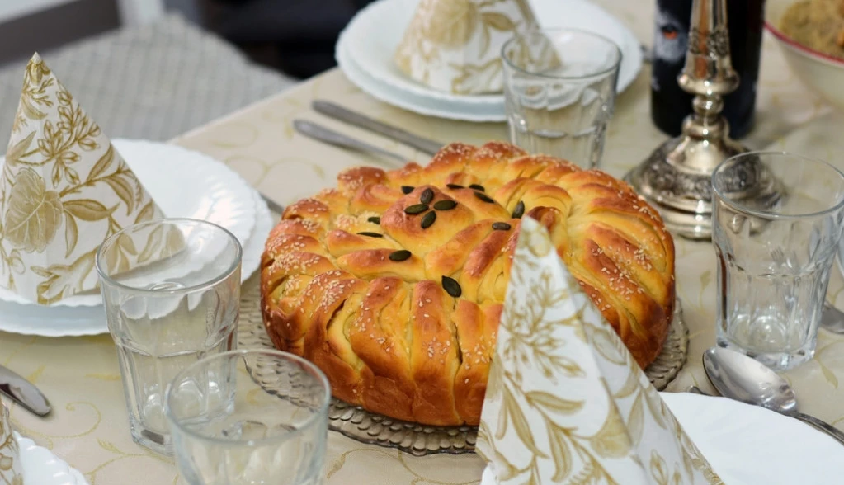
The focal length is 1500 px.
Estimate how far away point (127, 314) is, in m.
0.921
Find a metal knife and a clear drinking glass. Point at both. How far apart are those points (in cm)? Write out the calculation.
Metal knife: at (376, 126), depth ≈ 128.2 cm
Clear drinking glass: at (167, 308), depth ≈ 91.1 cm
Offset in the image plane ≈ 18.1 cm
Depth offset = 128.2 − 91.1 = 37.1 cm
Straight-line distance = √(offset in the image plane² + depth offset²) = √(18.1² + 37.1²) = 41.3 cm
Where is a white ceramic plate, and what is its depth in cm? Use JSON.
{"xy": [411, 98], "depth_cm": 129.8}
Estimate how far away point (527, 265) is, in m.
0.785
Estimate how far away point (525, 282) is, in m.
0.789
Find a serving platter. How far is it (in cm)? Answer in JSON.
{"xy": [420, 432], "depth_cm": 94.1}
